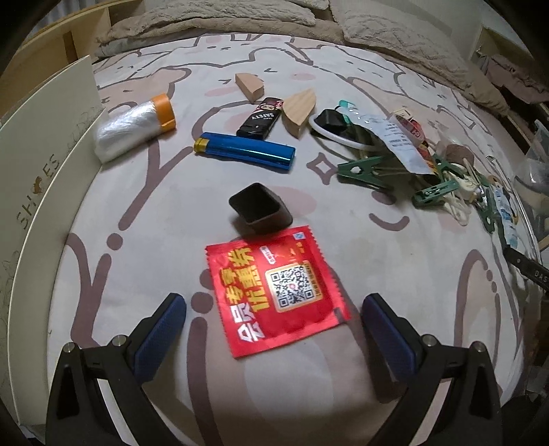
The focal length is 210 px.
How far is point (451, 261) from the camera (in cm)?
12.7
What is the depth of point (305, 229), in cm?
13.2
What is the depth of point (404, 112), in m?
0.21
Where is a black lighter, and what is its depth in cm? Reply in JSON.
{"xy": [260, 118], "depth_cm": 17.8}
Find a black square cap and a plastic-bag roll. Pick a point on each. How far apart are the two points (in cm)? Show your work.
Black square cap: at (259, 209), depth ≈ 11.4 cm
Plastic-bag roll: at (134, 126), depth ≈ 14.7 cm
Gap across the image ≈ 15.0 cm
Depth gap = 14.7 - 11.4 = 3.3 cm
Distance = sqrt(gap across the image^2 + depth gap^2) = sqrt(15.0^2 + 3.3^2) = 15.4 cm
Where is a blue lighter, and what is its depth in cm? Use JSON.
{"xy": [245, 151], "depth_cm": 15.5}
